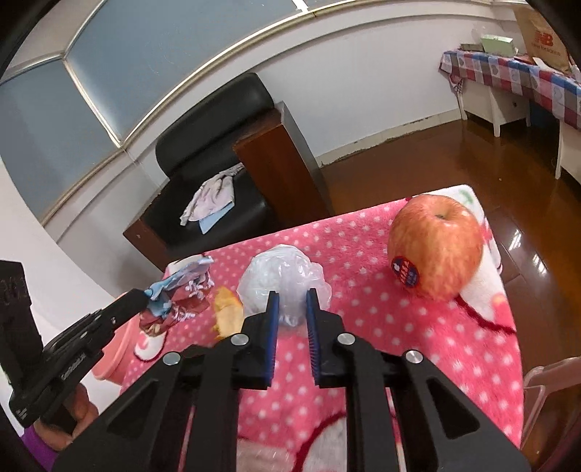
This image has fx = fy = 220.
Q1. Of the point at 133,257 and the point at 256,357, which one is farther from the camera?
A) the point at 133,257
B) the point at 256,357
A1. A

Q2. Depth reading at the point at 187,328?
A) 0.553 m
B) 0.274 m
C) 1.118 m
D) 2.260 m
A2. B

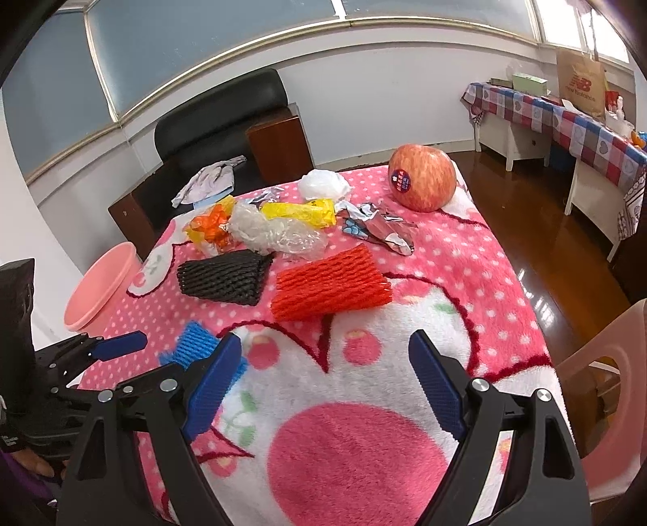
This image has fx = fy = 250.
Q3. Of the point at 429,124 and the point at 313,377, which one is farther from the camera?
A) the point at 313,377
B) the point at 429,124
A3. B

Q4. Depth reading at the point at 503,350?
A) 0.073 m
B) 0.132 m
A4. B

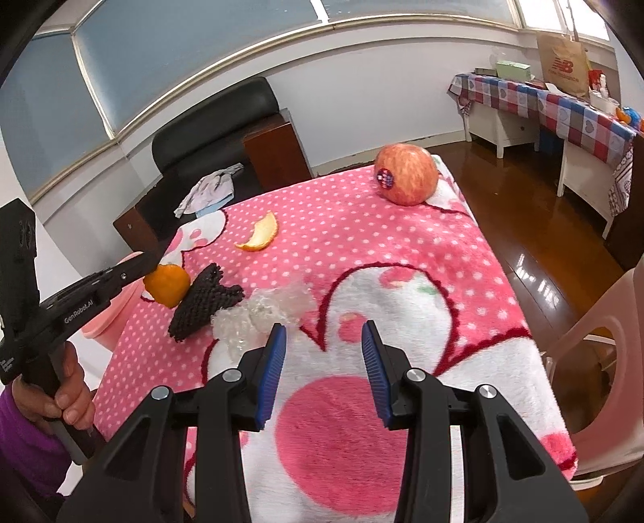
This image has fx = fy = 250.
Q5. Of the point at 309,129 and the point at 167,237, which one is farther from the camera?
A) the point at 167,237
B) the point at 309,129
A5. B

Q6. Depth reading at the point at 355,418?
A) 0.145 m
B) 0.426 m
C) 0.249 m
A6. A

